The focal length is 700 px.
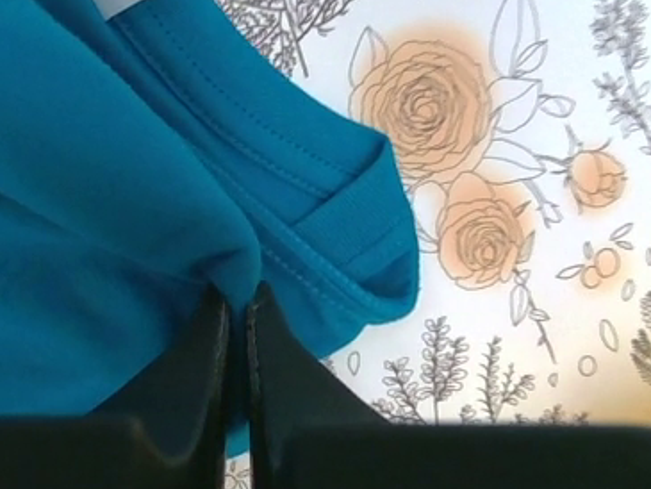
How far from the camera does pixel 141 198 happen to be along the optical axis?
0.444 feet

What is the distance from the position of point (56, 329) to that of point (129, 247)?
0.105ft

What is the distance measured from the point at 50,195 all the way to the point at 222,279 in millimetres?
39

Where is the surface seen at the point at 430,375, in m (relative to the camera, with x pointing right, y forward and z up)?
(0.030, 0.212, -0.038)

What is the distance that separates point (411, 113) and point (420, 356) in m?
0.070

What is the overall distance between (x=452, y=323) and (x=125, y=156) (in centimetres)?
11.5

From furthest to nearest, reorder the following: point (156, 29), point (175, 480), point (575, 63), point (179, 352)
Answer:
point (575, 63) > point (156, 29) > point (179, 352) > point (175, 480)

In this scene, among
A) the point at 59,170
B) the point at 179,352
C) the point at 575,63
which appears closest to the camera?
the point at 179,352

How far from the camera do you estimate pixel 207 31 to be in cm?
16.3

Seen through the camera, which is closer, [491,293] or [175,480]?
[175,480]

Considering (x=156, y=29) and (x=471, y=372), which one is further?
(x=471, y=372)

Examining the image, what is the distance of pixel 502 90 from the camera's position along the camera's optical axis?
0.655ft

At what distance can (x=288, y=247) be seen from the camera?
169mm

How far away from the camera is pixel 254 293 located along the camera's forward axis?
0.444 feet

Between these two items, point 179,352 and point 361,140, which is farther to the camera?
point 361,140

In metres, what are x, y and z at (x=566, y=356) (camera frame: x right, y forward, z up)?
(0.072, 0.223, -0.033)

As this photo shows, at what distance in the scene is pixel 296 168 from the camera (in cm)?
17.4

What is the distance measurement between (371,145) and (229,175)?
40 millimetres

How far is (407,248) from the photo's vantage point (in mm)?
191

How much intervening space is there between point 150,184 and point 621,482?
0.113m

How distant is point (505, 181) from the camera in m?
0.206

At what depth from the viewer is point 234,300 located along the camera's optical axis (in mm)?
132

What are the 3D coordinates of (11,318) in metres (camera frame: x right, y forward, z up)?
(-0.071, 0.153, -0.017)
